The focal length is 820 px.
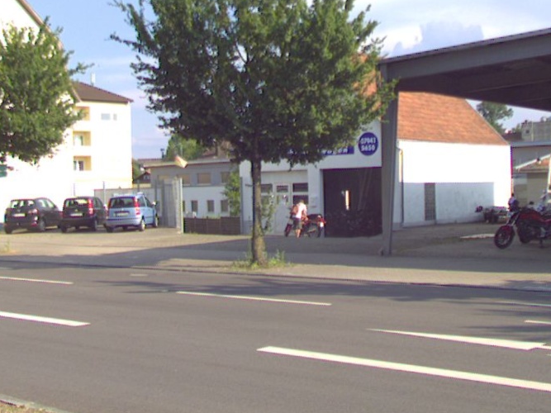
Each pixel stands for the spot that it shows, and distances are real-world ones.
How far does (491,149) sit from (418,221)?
26.3ft

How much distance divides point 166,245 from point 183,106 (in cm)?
975

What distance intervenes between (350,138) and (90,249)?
12797 mm

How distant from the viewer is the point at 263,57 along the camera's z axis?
1838 cm

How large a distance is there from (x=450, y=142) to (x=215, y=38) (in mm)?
19334

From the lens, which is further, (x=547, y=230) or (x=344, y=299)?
(x=547, y=230)

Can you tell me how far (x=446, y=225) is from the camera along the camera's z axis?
3533 centimetres

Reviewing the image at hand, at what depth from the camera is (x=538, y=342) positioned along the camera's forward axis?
351 inches

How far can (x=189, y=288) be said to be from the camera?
1529cm

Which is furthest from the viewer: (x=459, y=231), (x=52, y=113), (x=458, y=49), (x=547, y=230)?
(x=459, y=231)

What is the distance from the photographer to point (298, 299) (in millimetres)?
13297

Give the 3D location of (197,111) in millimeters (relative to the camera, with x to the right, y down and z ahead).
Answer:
(-1888, -2194, 19600)

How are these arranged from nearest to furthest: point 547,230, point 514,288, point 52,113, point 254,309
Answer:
point 254,309 → point 514,288 → point 547,230 → point 52,113

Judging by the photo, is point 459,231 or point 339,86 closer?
point 339,86

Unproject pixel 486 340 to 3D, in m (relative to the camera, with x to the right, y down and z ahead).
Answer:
(2.23, 1.38, 8.90)

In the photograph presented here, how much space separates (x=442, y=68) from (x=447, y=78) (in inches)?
145

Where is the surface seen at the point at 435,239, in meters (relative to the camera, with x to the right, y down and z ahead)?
(5.26, 1.03, 27.57)

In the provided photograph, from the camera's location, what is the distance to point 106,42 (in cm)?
1929

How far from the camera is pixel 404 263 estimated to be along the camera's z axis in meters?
19.4

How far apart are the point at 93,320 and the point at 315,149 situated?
367 inches

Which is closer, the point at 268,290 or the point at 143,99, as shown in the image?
the point at 268,290

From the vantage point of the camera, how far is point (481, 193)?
3806cm

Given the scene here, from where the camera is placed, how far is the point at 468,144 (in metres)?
37.4
